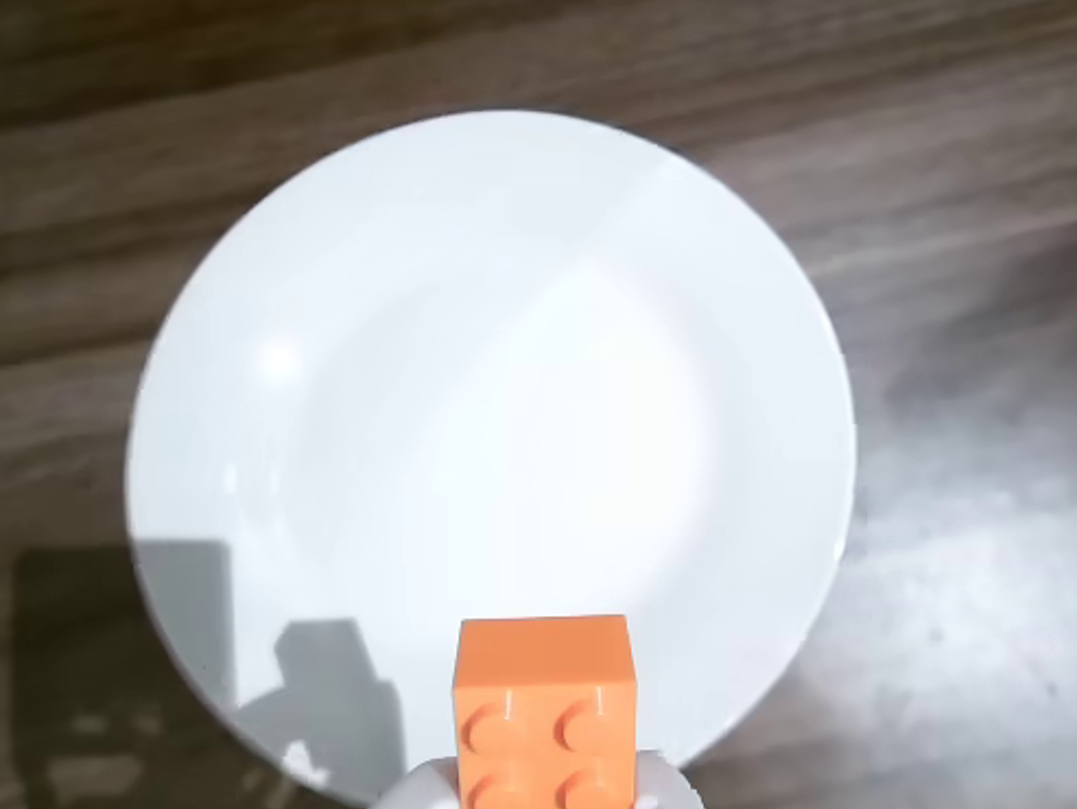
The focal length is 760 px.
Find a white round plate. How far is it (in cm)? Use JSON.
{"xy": [492, 427], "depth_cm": 19.8}
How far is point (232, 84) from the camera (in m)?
0.230
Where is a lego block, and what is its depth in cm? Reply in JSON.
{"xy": [542, 768], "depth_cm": 8.5}
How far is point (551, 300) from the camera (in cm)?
20.2
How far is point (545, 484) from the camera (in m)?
0.194
